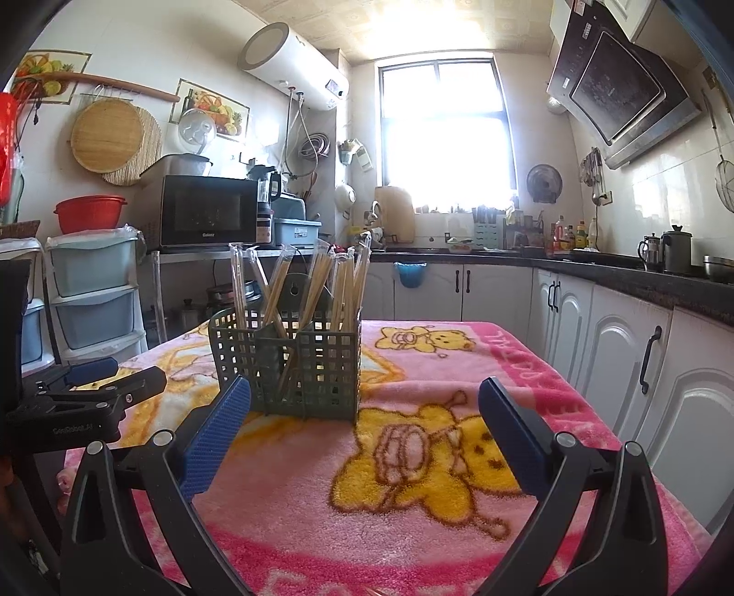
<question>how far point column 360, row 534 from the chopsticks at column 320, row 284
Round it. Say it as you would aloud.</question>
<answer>Twenty-seven centimetres.</answer>
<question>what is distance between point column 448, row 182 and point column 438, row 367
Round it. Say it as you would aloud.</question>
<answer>Two hundred two centimetres.</answer>
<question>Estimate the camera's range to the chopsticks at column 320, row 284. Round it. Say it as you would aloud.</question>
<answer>Thirty-four centimetres.</answer>
